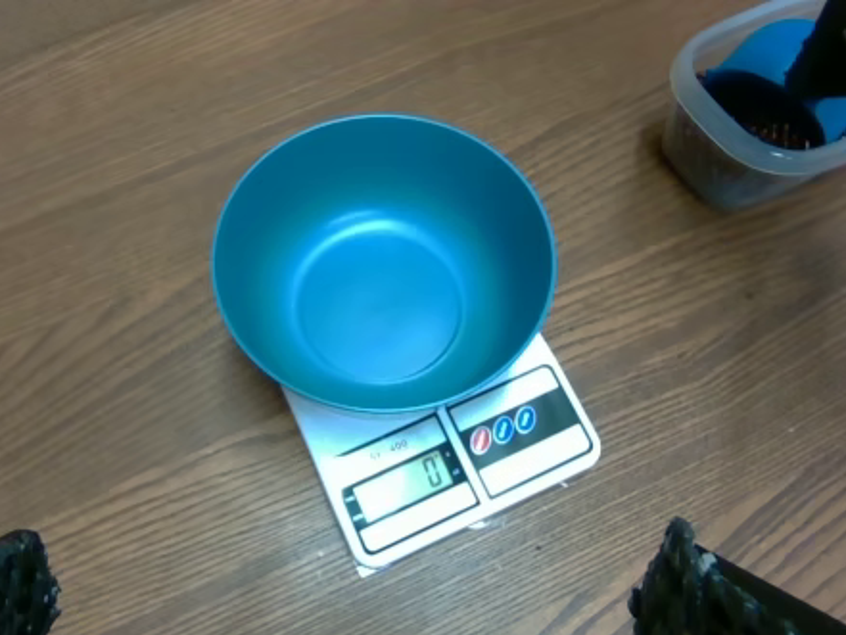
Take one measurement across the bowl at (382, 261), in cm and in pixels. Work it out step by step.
True size: about 16.6 cm
Edge pixels: (218, 222), (548, 304)
Apparent size = sqrt((548 - 218)^2 + (304 - 222)^2) = 340 px
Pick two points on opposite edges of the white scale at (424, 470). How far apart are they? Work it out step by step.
True size: about 15.1 cm
Edge pixels: (324, 484), (565, 379)
Apparent size = sqrt((565 - 324)^2 + (484 - 379)^2) = 263 px
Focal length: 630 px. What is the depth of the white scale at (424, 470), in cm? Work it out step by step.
Distance = focal length * true size / apparent size = 630 * 15.1 / 263 = 36.2 cm
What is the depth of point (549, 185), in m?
0.441
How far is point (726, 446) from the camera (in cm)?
36.5
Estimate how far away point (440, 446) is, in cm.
34.8
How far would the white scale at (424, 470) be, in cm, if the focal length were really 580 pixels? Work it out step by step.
Distance = focal length * true size / apparent size = 580 * 15.1 / 263 = 33.3 cm
